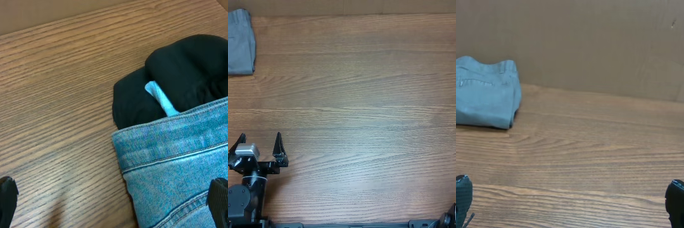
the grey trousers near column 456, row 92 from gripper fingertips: 41 cm.
